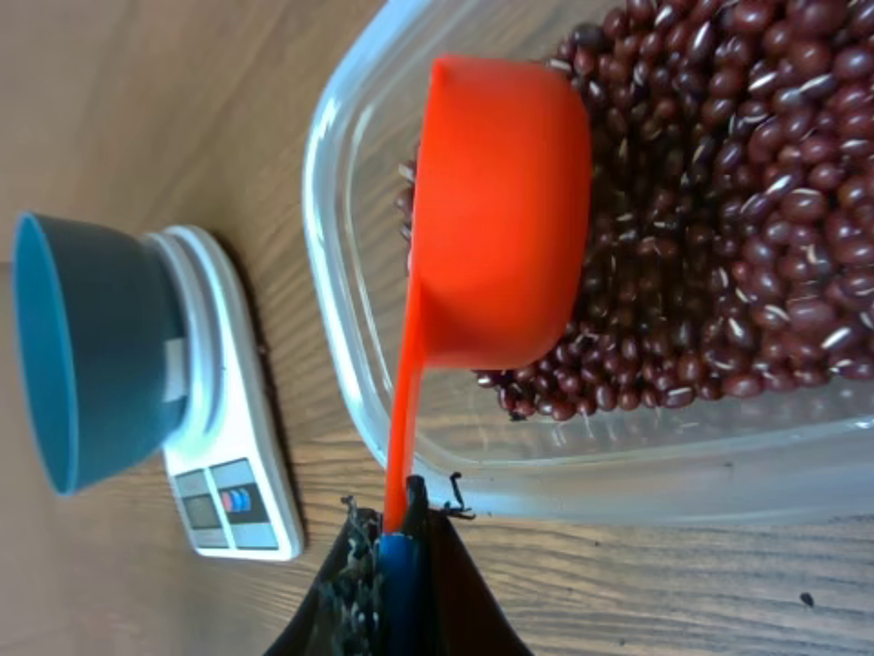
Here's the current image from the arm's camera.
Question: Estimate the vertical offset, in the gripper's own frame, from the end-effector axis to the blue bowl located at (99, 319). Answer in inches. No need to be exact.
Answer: Down by 2 in

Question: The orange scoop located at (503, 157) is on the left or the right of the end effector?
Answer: Right

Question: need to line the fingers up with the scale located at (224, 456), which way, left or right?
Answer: Left

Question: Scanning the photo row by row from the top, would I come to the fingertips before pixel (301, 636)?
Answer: Yes

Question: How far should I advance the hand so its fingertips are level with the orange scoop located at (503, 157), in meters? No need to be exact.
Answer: 0.03 m

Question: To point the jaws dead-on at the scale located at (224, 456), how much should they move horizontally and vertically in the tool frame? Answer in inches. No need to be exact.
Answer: Left by 5 in and down by 6 in

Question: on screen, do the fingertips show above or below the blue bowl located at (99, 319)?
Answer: Below

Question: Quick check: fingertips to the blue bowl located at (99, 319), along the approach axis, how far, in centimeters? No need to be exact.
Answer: 20 cm

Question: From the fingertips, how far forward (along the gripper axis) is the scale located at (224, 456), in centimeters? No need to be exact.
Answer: 22 cm

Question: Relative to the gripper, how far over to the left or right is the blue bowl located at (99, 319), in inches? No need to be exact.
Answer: Left by 6 in

